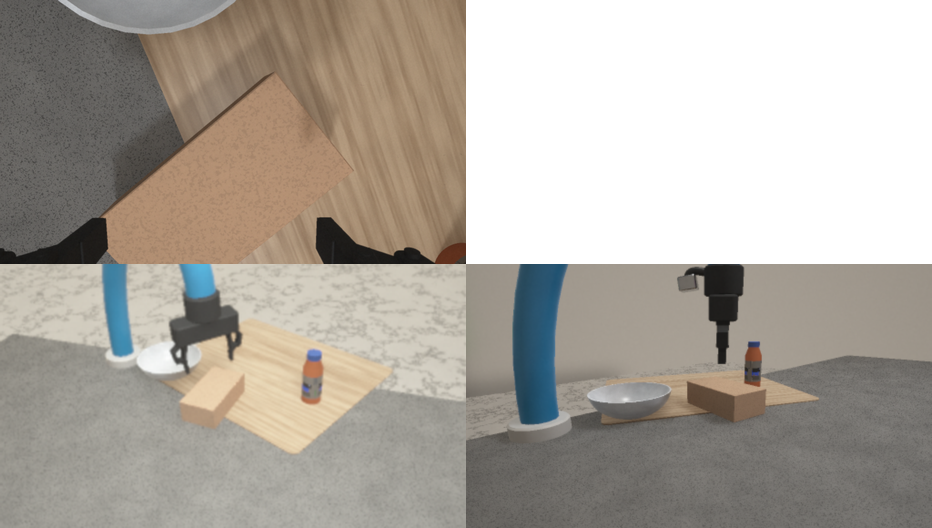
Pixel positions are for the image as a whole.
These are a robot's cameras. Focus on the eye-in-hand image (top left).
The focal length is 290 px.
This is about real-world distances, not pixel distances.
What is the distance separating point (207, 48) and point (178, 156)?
0.281ft

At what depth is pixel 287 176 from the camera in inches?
6.96

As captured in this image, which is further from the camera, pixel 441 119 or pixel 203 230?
pixel 441 119

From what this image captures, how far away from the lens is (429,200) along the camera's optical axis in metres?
0.233

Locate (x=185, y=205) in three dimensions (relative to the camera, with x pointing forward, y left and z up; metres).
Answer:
(0.177, 0.029, -0.045)

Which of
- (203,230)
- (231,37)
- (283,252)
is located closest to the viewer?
(203,230)

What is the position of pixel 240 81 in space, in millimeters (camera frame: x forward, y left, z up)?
(216, -5, 38)

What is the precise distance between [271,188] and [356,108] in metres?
0.098

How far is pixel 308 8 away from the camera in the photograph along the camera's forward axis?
211mm

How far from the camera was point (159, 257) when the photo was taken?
0.592 feet

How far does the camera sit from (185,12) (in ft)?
0.630

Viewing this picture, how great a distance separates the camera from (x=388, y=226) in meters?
0.234

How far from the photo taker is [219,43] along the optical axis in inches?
8.36

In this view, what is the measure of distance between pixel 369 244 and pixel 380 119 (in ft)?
0.329

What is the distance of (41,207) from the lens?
226 mm

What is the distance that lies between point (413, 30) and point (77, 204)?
28.5cm

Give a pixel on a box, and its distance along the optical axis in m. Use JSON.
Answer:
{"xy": [228, 184], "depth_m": 0.176}
